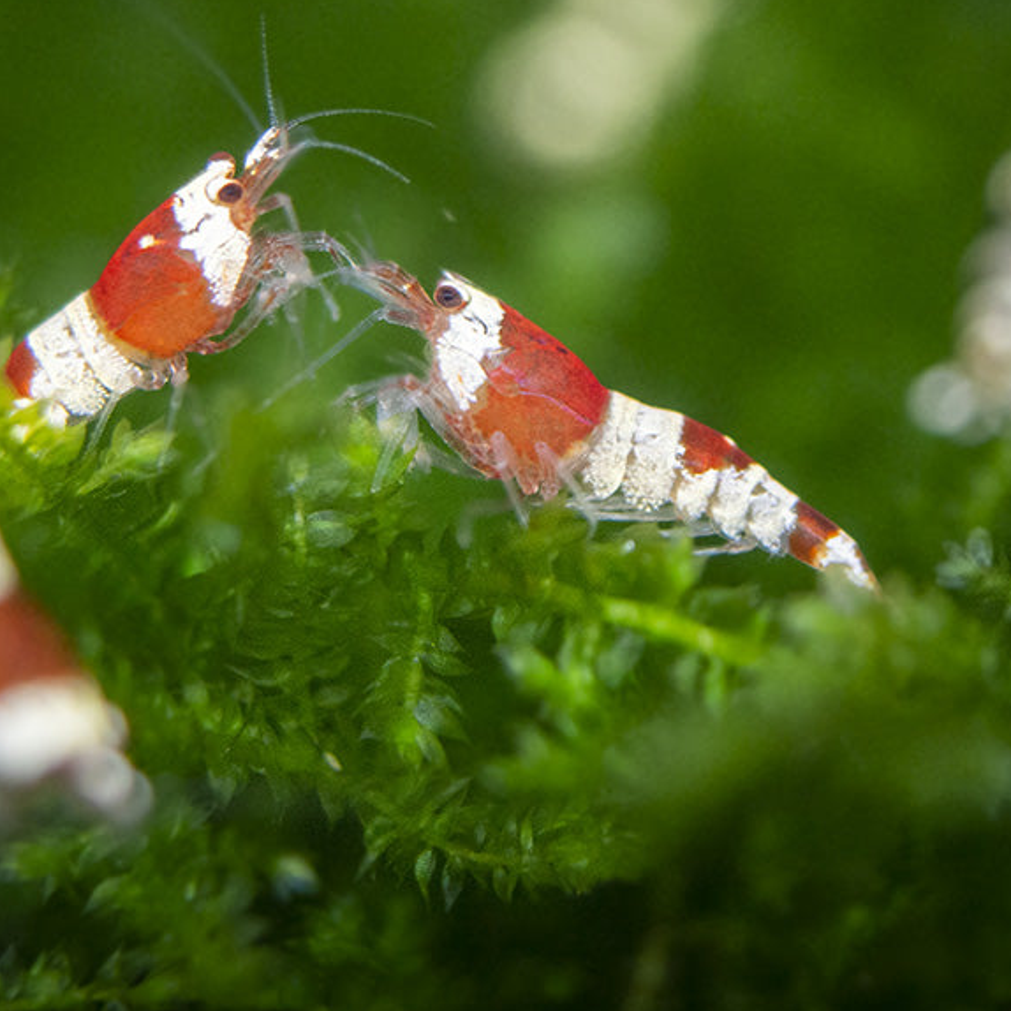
Relative to the camera, the red and white striped shrimp at [585, 428] sits at a depth of 5 centimetres.
The depth of pixel [381, 580] is 5 centimetres.
In camera coordinates, pixel [434, 687] has a depth of 5 centimetres.
In camera coordinates, pixel [321, 689] has a depth of 5 centimetres.
The depth of pixel [522, 532] is 5 centimetres.
Pixel [381, 580] and the red and white striped shrimp at [585, 428] are 1 centimetre apart.
